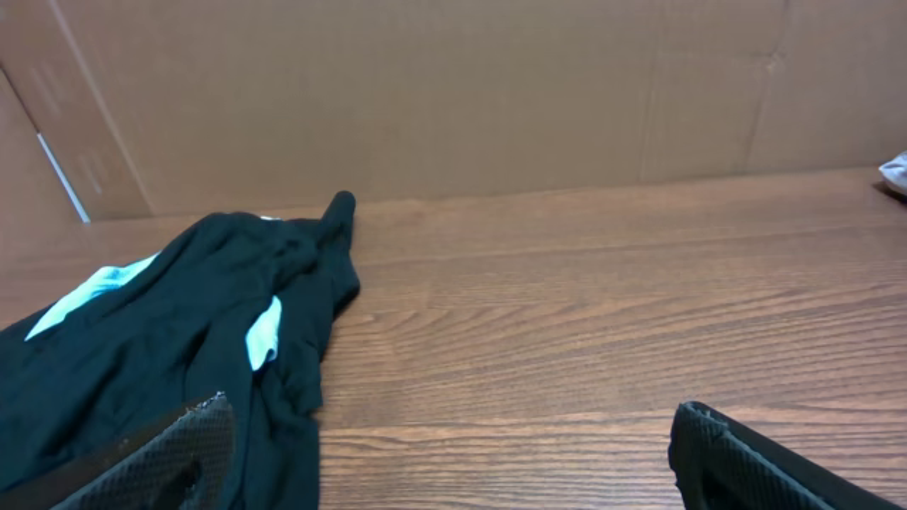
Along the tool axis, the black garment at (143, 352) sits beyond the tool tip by 18.3cm.
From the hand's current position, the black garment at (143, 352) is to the left.
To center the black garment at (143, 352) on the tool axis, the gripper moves 21.5cm left and 12.6cm down.
